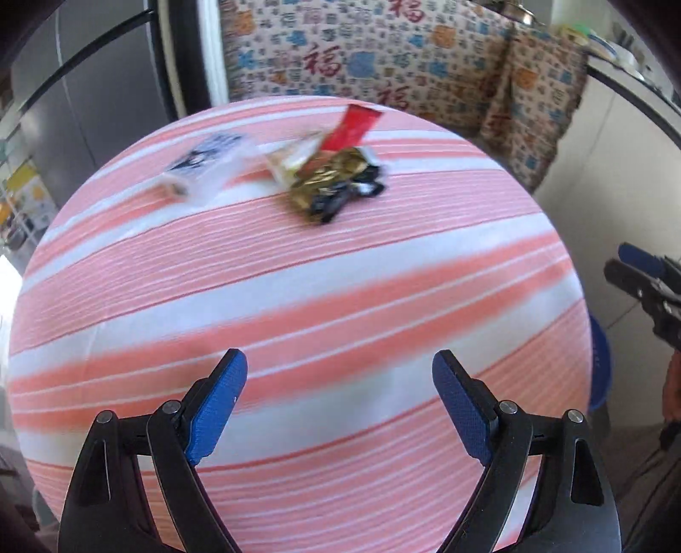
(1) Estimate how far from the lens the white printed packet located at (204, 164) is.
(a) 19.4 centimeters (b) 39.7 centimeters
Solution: a
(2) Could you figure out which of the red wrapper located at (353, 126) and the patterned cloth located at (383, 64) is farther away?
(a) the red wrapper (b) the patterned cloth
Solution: b
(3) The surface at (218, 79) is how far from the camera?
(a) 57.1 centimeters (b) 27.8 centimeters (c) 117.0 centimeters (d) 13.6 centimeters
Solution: a
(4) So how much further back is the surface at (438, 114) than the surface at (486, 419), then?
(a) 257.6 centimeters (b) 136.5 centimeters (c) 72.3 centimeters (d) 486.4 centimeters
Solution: c
